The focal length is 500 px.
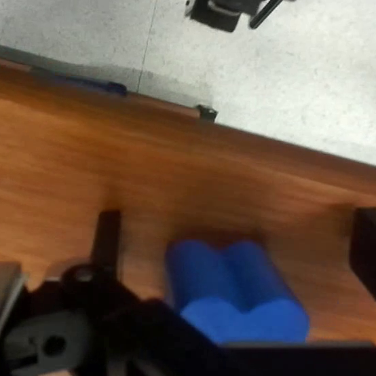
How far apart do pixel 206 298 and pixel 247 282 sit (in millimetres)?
16

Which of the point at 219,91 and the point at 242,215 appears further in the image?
the point at 219,91

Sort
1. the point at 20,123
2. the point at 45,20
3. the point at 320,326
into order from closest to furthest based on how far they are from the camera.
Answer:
the point at 20,123 → the point at 320,326 → the point at 45,20

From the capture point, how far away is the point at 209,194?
0.157 m

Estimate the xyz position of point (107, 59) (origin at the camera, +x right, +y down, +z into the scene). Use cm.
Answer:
(-14.5, -23.0, 87.7)

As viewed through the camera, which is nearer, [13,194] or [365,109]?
[13,194]

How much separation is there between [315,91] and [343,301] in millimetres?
789

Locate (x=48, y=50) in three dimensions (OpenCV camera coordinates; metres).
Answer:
(-0.248, -0.244, 0.866)

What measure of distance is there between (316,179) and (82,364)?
0.089 meters

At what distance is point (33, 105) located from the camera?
0.472ft

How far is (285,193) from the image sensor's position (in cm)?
15.9

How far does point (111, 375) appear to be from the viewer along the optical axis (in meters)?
0.100

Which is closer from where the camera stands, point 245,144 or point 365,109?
point 245,144

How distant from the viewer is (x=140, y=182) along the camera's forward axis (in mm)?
153

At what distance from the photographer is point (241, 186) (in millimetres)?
157

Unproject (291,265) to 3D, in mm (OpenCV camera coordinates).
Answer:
(34, 25, 167)

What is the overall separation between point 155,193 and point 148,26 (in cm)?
76.9

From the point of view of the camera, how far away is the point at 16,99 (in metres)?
0.143

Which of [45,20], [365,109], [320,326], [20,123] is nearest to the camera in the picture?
[20,123]

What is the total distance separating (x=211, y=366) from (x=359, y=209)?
0.323ft

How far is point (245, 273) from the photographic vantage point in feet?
0.482

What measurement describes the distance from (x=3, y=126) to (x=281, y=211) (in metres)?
0.090

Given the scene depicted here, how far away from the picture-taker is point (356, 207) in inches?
6.40
